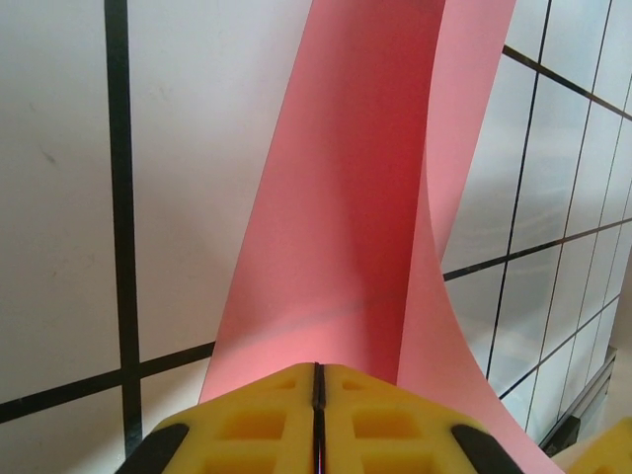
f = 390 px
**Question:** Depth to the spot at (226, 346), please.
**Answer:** 0.102m

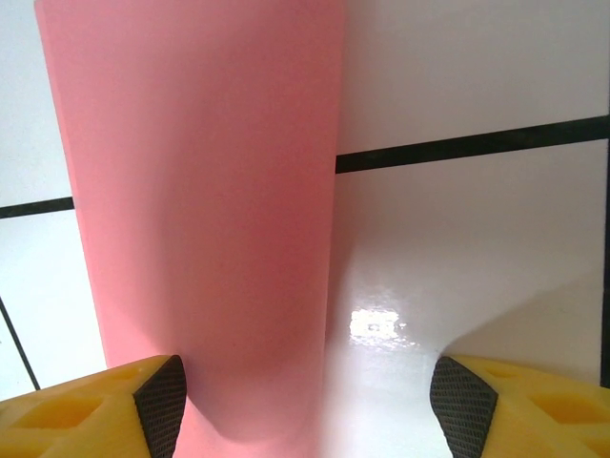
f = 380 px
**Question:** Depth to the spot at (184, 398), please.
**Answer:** 0.094m

